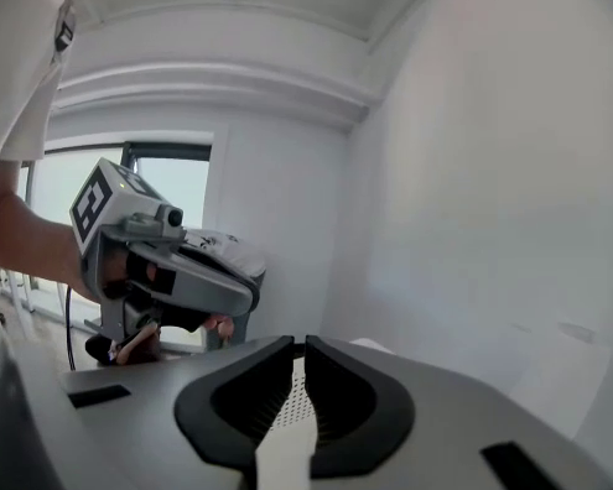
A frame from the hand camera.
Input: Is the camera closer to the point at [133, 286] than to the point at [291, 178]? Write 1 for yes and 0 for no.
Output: 1
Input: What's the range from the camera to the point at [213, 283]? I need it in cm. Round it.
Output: 13 cm
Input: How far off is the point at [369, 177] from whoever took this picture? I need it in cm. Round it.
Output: 108 cm
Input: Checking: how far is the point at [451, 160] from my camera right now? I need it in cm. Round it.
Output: 56 cm
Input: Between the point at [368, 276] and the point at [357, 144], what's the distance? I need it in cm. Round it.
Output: 93 cm
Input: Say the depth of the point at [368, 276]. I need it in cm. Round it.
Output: 105 cm
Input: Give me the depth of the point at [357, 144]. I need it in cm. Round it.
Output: 124 cm
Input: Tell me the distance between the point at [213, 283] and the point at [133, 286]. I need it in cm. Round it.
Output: 8 cm
